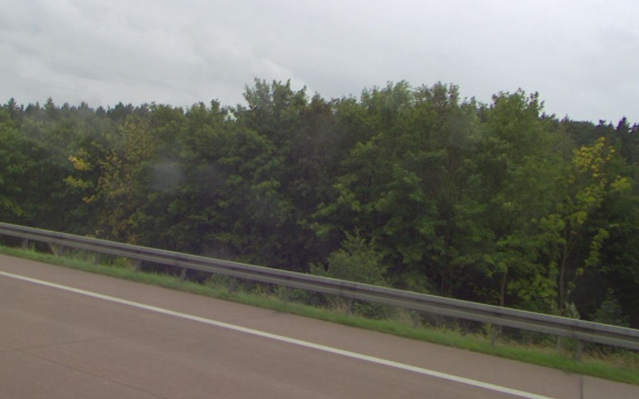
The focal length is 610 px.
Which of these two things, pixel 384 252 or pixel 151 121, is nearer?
pixel 384 252

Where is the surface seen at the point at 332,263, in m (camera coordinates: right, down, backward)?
(0.49, 2.72, -27.25)

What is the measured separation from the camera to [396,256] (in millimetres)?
38606

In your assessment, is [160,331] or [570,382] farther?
[570,382]

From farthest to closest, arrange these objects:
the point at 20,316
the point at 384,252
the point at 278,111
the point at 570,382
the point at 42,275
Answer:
the point at 278,111 > the point at 384,252 > the point at 42,275 > the point at 570,382 > the point at 20,316

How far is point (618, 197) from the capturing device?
45963mm

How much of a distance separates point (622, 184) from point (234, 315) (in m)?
33.0

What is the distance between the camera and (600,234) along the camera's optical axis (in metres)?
38.1

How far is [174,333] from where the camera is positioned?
314 inches

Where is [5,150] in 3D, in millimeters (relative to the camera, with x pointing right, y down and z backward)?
(-27936, -4356, -50994)

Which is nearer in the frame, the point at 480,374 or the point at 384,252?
the point at 480,374

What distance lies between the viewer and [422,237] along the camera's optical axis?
43.4 meters

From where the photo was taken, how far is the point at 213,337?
8099 mm

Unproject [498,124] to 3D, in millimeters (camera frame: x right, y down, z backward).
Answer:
(10367, -4270, -38937)

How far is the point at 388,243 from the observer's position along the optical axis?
4505cm

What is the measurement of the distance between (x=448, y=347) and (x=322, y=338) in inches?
103

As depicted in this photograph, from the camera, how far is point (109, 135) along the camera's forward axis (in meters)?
50.1

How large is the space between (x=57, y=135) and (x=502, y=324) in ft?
165

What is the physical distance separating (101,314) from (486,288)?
3511 centimetres

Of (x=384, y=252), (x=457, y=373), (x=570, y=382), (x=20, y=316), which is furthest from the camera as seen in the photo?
(x=384, y=252)

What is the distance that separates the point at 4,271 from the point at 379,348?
24.6 feet

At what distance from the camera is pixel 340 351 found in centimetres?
866

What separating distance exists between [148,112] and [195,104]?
400 centimetres
